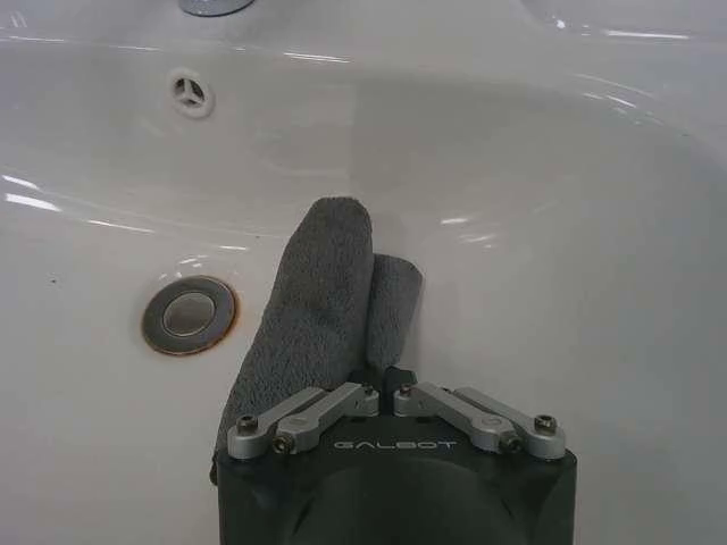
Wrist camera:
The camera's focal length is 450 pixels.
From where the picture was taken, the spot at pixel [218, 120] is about 26 centimeters away.
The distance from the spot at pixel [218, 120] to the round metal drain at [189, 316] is 12 centimeters.
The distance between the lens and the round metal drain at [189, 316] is 28 centimeters.
